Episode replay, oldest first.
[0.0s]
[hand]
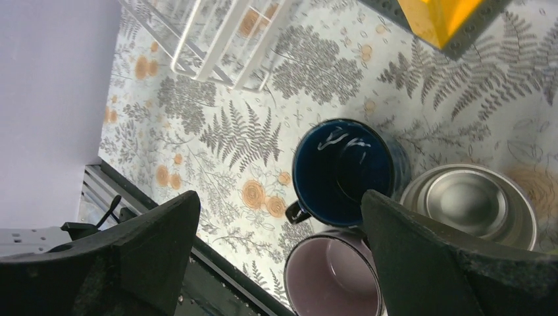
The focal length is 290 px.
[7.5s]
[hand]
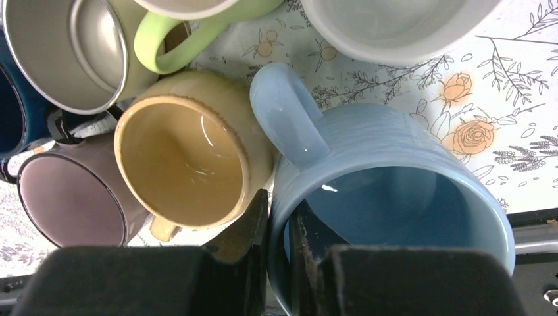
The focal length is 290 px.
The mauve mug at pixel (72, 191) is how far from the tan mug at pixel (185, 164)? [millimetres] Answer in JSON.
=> {"value_mm": 104}
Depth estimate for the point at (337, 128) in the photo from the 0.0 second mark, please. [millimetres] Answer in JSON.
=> {"value_mm": 248}
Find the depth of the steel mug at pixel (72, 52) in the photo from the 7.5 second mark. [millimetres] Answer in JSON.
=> {"value_mm": 196}
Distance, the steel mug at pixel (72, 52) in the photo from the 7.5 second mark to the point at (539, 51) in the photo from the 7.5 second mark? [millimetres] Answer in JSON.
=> {"value_mm": 311}
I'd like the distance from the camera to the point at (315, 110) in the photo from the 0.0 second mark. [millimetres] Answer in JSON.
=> {"value_mm": 339}
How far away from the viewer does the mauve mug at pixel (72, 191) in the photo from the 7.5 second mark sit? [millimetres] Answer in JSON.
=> {"value_mm": 235}
